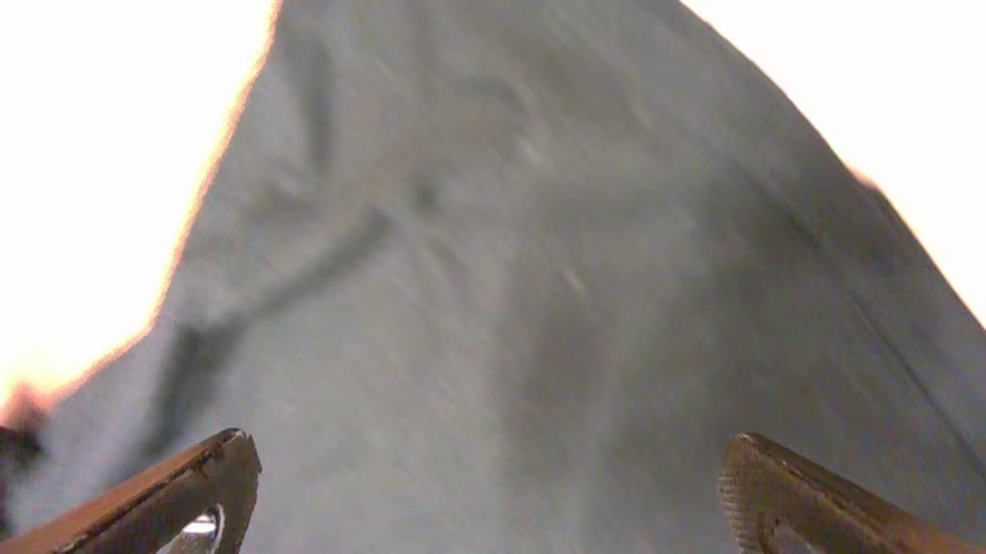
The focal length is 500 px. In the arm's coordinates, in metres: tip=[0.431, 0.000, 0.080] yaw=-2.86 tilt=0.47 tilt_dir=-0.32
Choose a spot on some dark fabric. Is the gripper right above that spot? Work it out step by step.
Dark fabric: pixel (549, 268)
Spot straight below the gripper: (588, 335)
Gap right in the image ≈ -0.015 m
Gap up in the image ≈ 0.022 m
Image right, in the arm's axes = (cos(yaw), sin(yaw)) = (cos(-2.86), sin(-2.86)) = (-0.961, -0.278)
Image up, in the arm's axes = (-sin(yaw), cos(yaw)) = (0.278, -0.961)
Move = gap right · image right + gap up · image up = -0.015 · (-0.961, -0.278) + 0.022 · (0.278, -0.961) = (0.021, -0.017) m
Goal = tip + move = (0.431, 0.000) + (0.021, -0.017) = (0.452, -0.017) m
Distance to move = √(0.021² + (-0.017)²) = 0.027 m
Lined up (within 0.02 m)? 0.027 ≥ 0.02, so no
